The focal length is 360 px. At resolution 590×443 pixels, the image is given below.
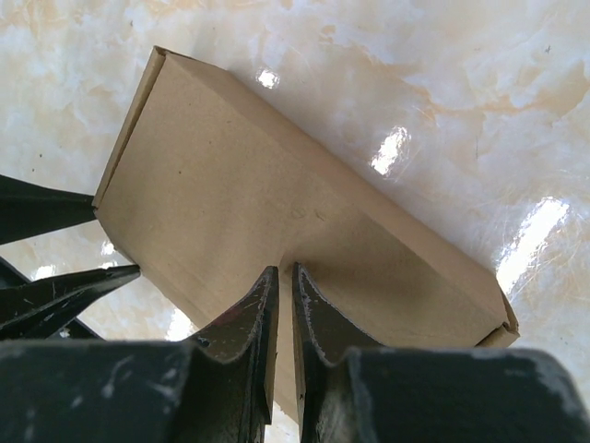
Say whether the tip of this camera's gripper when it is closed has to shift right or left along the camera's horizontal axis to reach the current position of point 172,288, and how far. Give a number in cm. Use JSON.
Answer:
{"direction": "left", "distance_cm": 5.8}

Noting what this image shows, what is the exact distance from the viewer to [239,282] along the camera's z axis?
0.164m

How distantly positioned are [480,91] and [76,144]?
259 millimetres

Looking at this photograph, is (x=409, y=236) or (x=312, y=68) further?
(x=312, y=68)

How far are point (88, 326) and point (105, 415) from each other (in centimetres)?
31.1

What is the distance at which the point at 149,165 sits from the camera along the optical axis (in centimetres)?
17.0

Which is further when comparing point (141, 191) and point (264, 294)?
point (141, 191)

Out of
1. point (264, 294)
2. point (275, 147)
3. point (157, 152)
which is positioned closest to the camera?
point (264, 294)

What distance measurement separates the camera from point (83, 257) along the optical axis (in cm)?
27.8

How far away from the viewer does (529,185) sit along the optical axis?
0.158m

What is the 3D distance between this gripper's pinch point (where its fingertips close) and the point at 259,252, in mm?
16

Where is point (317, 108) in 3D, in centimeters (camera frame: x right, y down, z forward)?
(1.2, -6.0, 18.7)

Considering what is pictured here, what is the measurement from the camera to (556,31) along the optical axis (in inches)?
5.70

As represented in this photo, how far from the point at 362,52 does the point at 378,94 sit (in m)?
0.022

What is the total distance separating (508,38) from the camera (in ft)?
0.495

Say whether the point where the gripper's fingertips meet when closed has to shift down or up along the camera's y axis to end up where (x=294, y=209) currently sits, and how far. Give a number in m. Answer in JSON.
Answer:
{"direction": "up", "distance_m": 0.026}

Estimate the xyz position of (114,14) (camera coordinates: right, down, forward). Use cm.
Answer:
(-11.3, -13.2, 22.4)

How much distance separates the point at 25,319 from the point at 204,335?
14.5cm

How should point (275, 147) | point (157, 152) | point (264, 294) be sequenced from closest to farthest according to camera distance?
point (264, 294)
point (275, 147)
point (157, 152)

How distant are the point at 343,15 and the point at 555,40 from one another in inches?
3.59

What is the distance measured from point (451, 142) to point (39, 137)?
28.8 cm

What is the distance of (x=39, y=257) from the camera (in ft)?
0.982

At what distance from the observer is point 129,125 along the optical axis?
0.170 m

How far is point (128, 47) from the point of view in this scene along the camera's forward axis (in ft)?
0.737

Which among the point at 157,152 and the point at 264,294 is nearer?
the point at 264,294

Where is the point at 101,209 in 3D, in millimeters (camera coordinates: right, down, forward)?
(-103, -8, 191)

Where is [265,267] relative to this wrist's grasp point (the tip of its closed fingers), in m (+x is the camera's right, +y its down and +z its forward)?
(-0.009, -0.002, 0.008)
